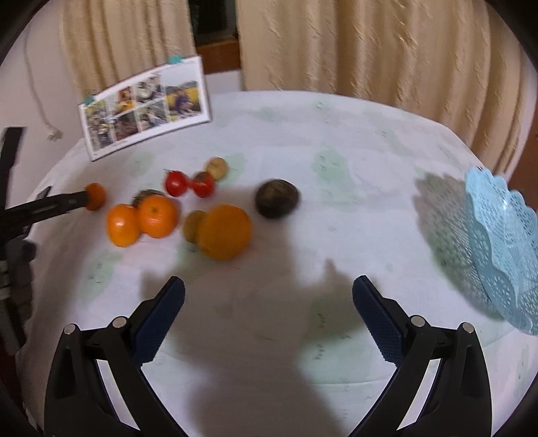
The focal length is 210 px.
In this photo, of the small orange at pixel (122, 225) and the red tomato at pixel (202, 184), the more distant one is the red tomato.
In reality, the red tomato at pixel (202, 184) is 2.3 centimetres wide.
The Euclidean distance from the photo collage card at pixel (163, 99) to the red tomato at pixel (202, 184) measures 26.5 centimetres.
